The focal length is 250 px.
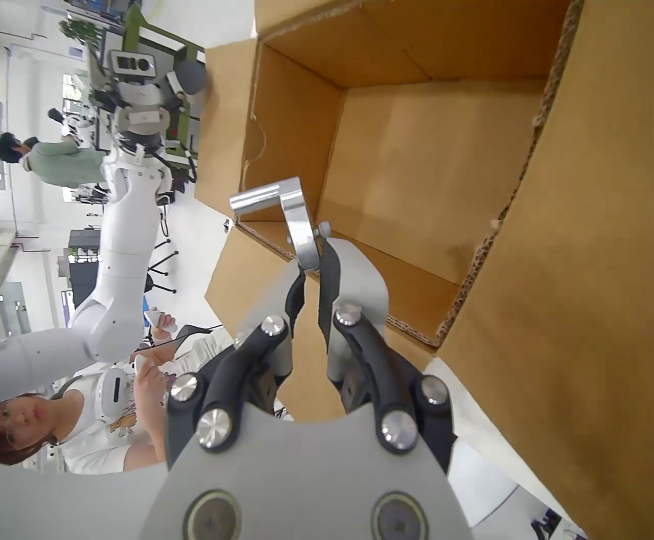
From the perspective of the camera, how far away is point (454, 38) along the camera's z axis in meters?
0.18

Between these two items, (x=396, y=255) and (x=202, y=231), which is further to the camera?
(x=202, y=231)

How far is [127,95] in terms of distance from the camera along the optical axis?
0.31 meters

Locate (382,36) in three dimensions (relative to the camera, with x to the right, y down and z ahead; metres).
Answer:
(0.059, -0.203, 0.209)

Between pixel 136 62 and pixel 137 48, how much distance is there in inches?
53.52

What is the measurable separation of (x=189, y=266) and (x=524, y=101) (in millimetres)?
2947

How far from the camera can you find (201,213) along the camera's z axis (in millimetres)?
2413

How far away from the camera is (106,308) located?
0.42 metres

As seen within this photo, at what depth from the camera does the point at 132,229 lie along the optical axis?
0.42 m

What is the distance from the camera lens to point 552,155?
104mm

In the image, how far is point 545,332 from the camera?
0.354 ft

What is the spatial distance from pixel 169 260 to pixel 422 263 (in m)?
3.50

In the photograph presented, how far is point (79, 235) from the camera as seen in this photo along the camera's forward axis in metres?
3.94

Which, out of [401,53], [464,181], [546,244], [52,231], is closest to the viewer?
[546,244]

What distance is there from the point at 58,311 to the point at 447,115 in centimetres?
673.0

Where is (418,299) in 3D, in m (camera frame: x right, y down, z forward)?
(0.094, 0.038, 0.227)

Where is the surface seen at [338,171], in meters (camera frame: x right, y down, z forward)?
(0.031, -0.145, 0.399)

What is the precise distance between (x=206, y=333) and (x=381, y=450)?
110.7cm

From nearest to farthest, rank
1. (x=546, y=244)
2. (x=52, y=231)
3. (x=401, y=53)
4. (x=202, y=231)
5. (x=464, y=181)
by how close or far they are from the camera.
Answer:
(x=546, y=244) → (x=401, y=53) → (x=464, y=181) → (x=202, y=231) → (x=52, y=231)

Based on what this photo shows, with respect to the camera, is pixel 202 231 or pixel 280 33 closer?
pixel 280 33

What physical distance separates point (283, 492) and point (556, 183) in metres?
0.15

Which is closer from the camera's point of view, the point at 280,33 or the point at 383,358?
the point at 383,358

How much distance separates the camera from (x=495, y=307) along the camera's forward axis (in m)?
0.13
